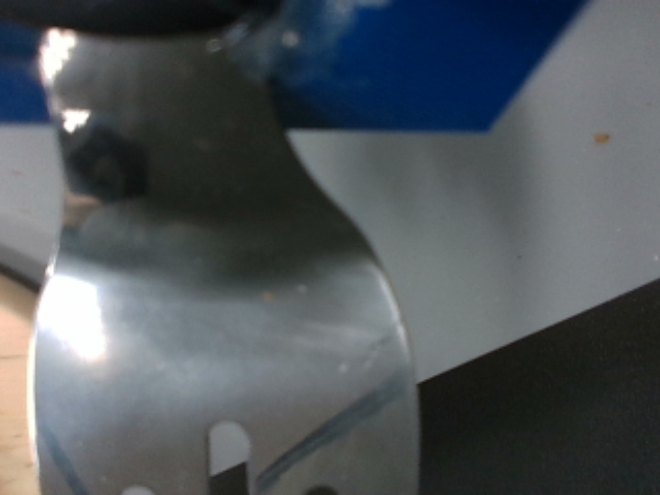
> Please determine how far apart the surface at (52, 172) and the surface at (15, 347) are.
4.2 cm.
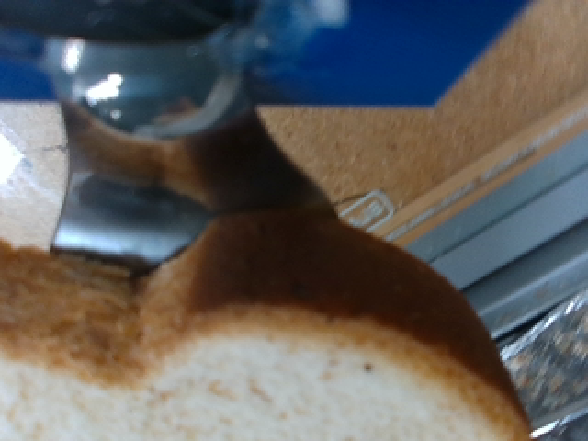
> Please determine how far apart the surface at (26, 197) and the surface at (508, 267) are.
21.9 cm.
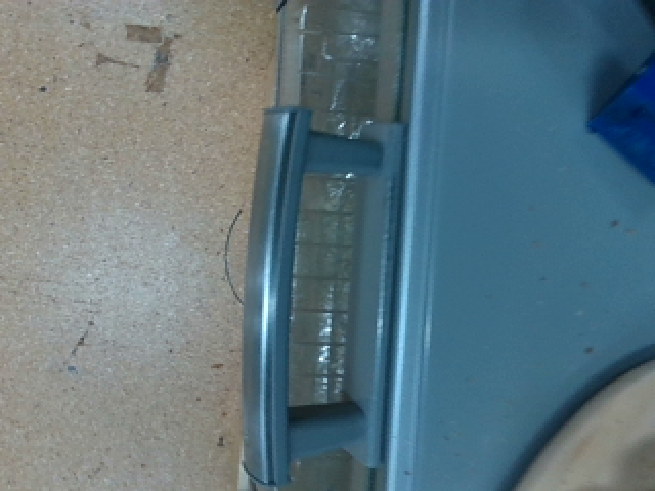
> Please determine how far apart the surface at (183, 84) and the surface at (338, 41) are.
12.9 cm.
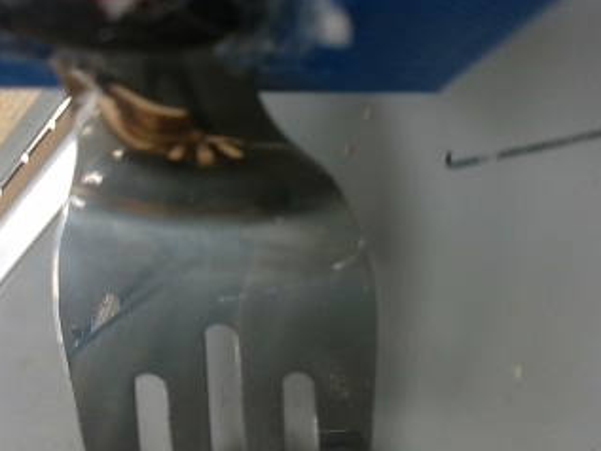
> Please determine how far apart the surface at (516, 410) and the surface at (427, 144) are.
7.3 cm.
